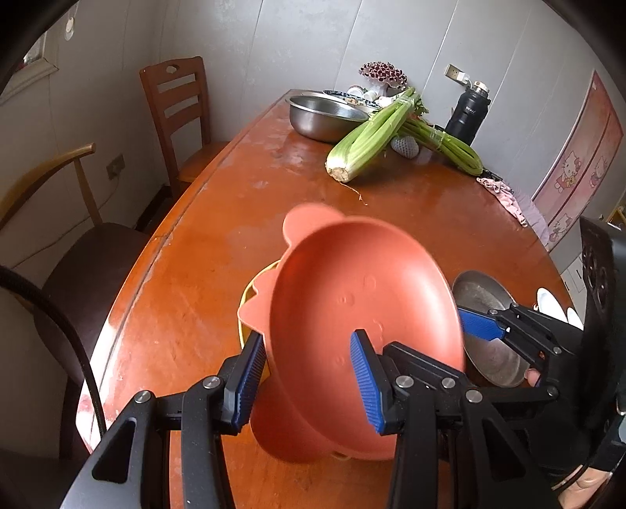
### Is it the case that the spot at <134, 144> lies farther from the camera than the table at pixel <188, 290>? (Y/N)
Y.

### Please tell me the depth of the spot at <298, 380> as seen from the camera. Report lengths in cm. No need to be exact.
About 12cm from the camera.

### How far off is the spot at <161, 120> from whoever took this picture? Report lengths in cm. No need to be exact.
The camera is 59cm from the spot at <161, 120>.

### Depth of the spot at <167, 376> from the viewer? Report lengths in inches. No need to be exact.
About 5in.

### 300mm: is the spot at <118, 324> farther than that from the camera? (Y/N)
N.

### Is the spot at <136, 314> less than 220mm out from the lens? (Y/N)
Y.

